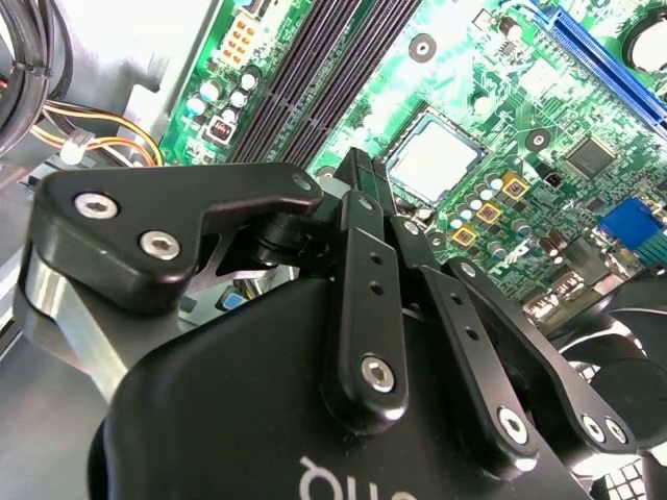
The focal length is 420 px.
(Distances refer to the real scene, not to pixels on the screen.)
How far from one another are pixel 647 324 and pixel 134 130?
24.9 cm

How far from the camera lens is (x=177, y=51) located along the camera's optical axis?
18.9cm

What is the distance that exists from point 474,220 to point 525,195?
2.9cm

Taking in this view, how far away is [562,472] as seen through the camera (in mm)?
80

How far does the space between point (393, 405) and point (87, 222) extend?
0.059m

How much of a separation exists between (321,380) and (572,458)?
6.3 cm

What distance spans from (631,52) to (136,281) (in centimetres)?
20.9

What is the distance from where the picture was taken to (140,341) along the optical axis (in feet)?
0.232

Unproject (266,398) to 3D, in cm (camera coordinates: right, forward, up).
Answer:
(-1.0, 6.3, -2.3)

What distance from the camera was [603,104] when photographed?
0.626ft

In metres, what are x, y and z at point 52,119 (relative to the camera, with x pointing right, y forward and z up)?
(-0.124, 0.182, 0.058)

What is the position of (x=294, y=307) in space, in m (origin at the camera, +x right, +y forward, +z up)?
(-0.007, 0.083, -0.012)

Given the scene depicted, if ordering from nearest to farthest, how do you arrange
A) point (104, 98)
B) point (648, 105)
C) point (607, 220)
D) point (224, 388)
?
point (224, 388), point (648, 105), point (104, 98), point (607, 220)

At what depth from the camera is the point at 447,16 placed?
0.170 metres

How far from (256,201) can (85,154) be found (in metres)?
0.135

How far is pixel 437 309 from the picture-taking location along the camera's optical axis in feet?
0.321

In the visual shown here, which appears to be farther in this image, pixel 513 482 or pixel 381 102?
pixel 381 102

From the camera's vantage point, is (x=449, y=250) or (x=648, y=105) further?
(x=449, y=250)

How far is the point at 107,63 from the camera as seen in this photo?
0.195 metres

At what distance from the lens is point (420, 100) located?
7.54 inches

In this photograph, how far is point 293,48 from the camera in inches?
6.82

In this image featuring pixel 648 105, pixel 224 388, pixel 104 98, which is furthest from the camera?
pixel 104 98

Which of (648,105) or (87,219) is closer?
(87,219)
